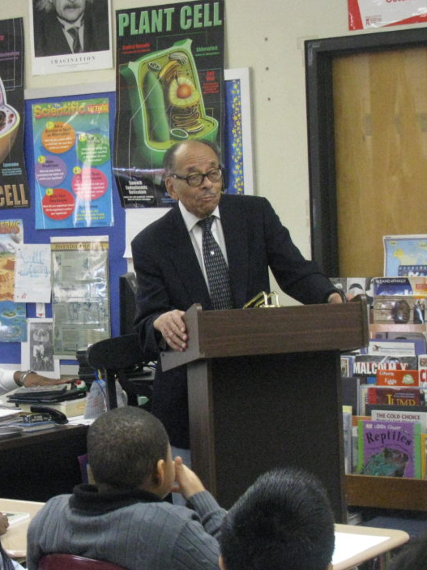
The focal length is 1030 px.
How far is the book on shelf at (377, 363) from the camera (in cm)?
413.7
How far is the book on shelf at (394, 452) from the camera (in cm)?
404.7
